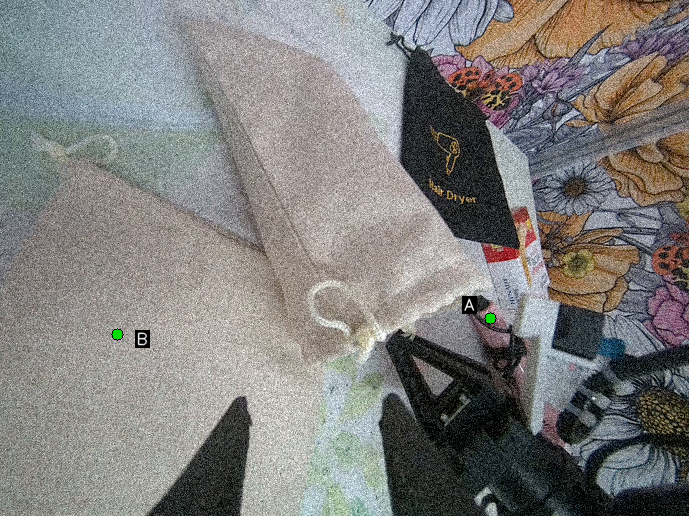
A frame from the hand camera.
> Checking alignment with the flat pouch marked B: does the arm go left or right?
left
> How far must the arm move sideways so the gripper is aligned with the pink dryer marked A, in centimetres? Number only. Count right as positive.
22.7
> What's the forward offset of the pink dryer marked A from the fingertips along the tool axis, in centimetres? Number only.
24.3
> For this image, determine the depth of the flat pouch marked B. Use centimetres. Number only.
16.7
